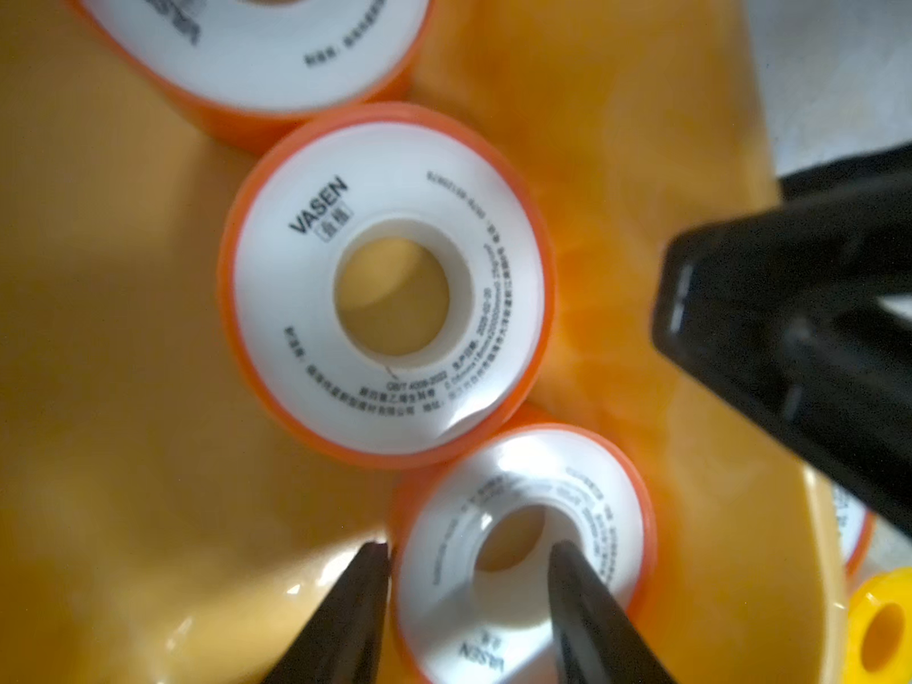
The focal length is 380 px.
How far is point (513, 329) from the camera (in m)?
0.091
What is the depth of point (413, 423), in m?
0.087
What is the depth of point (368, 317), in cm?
10.4
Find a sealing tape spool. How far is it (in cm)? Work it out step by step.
Pixel: (376, 172)
Edge pixels: (227, 332), (547, 241)
Size in the image = √((547 − 227)² + (332 − 241)²) = 333 px
True size ≈ 7.2 cm
Depth = focal length × true size / size in the image = 380 × 7.2 / 333 = 8.2 cm
